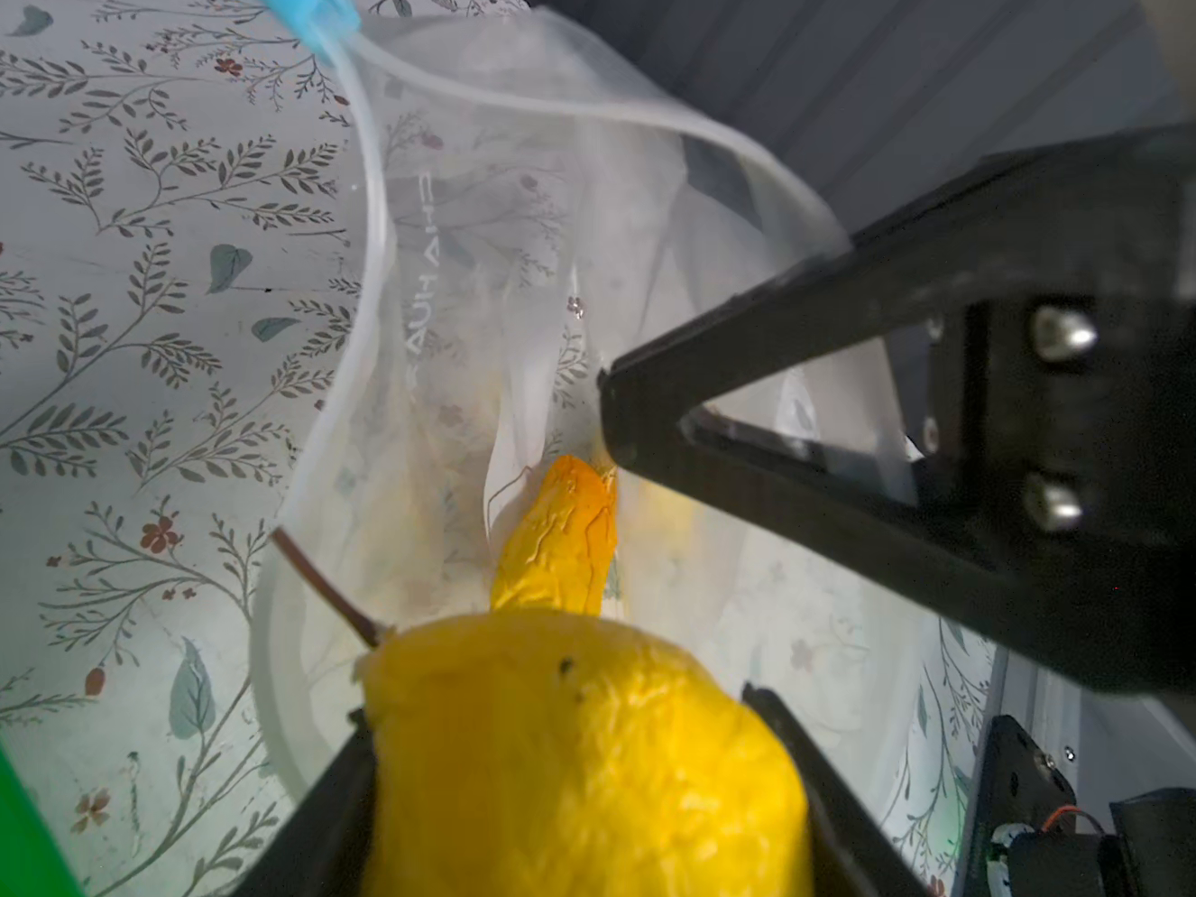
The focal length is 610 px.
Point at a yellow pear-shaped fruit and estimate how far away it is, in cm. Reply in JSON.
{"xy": [583, 786], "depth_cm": 6.2}
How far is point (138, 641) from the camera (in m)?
0.227
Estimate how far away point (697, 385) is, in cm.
10.0
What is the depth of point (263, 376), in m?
0.295
